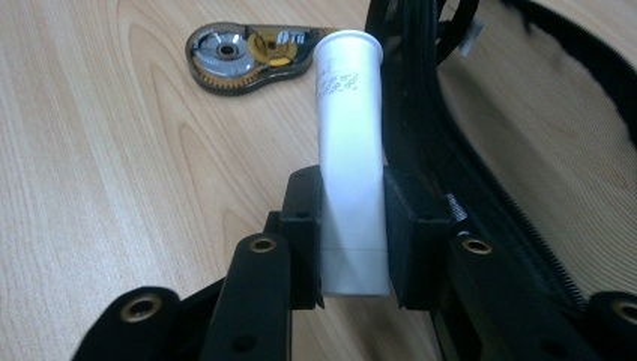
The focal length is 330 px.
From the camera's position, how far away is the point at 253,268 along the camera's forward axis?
0.211 ft

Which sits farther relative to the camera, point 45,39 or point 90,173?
point 45,39

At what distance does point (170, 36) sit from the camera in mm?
212

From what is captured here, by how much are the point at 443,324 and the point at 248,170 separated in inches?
5.02

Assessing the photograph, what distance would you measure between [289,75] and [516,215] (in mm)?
155

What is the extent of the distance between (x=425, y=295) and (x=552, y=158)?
18.3 centimetres

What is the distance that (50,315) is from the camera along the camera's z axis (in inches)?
5.21

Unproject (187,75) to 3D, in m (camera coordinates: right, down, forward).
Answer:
(-0.080, -0.064, 0.199)

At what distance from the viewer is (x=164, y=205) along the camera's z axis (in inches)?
6.28

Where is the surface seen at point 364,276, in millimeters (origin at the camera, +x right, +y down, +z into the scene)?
(13, 26, 90)

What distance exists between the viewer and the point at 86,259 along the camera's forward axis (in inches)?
5.65

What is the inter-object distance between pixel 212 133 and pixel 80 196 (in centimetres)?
7.0

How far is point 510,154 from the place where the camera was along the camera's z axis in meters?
0.204

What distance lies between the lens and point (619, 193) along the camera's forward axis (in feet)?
0.659

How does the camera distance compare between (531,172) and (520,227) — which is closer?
(520,227)

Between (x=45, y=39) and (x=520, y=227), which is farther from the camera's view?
(x=45, y=39)

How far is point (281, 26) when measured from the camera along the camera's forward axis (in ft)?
0.688

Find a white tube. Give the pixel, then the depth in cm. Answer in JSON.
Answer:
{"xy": [349, 164], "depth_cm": 10.3}
